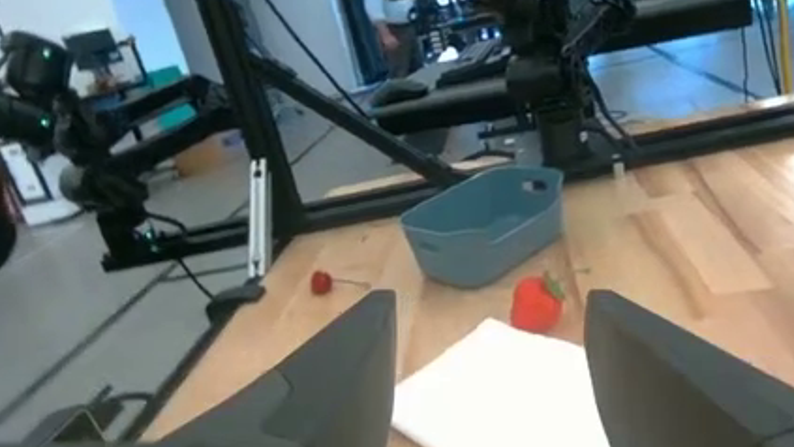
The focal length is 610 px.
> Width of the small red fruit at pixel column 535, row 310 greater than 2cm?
yes
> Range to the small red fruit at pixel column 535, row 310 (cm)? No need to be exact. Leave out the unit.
44
